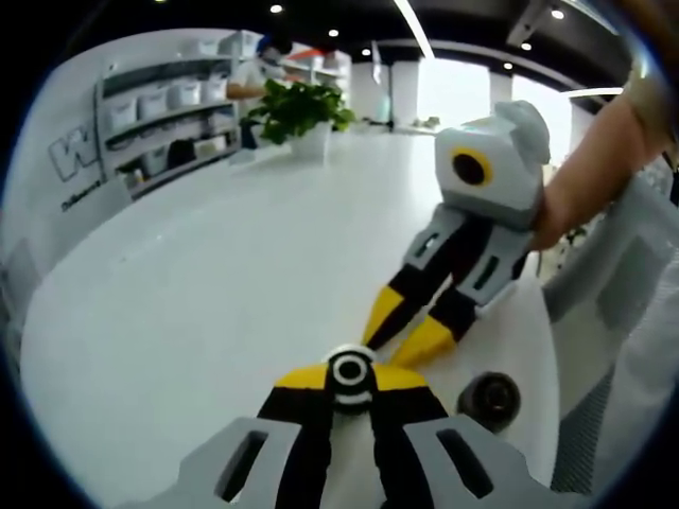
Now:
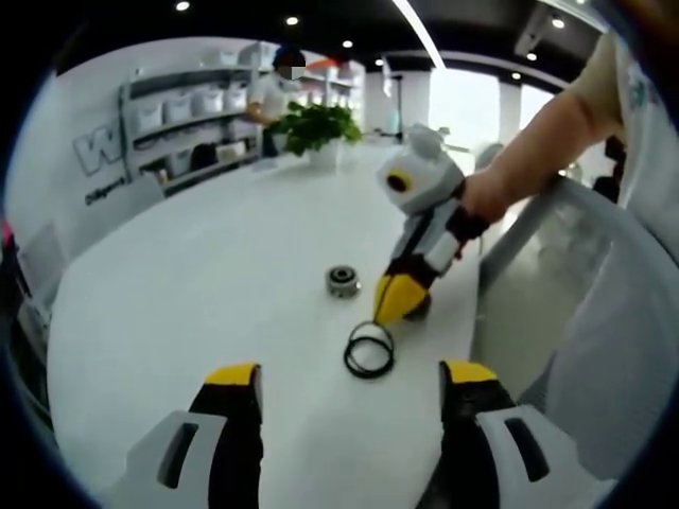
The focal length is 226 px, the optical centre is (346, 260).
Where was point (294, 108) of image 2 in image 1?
[275, 88]
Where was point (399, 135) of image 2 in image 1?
[390, 123]
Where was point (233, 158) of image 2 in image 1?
[213, 153]
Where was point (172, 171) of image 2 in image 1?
[148, 170]
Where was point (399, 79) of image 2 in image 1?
[390, 65]
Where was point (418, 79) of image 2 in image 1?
[406, 68]
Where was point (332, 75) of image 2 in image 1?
[317, 65]
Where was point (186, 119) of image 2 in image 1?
[161, 113]
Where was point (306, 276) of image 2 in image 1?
[286, 348]
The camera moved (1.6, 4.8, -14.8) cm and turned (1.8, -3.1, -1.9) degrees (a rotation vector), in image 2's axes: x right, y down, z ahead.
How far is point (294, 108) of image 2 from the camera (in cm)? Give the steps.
In image 1: (275, 88)
Lens distortion: too large to triangulate
Estimated depth ≈ 74.1 cm
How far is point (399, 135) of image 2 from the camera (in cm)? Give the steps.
In image 1: (390, 123)
Lens distortion: too large to triangulate
Estimated depth ≈ 188.8 cm
